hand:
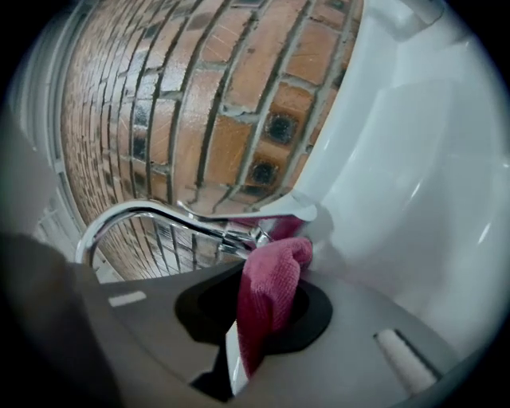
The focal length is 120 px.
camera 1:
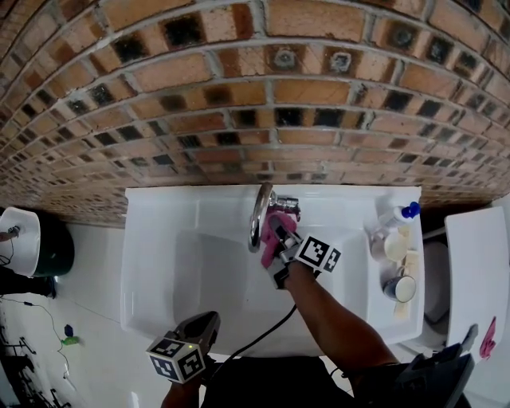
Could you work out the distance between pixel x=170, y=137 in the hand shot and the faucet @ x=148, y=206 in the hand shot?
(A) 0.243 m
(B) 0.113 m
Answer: B
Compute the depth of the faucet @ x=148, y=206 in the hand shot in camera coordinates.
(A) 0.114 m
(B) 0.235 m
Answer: A
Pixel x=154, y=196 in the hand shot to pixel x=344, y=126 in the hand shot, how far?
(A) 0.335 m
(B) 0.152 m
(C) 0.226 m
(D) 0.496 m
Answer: A
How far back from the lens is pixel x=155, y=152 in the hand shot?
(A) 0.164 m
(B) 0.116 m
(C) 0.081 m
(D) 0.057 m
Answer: A
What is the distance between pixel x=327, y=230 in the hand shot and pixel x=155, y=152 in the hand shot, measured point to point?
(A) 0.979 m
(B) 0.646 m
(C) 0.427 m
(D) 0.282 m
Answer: D
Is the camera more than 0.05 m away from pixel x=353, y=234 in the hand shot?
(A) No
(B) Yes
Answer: B
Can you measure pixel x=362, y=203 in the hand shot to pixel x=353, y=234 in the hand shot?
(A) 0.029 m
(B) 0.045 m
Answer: A
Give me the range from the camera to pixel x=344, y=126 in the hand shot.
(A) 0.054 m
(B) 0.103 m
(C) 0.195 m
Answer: B
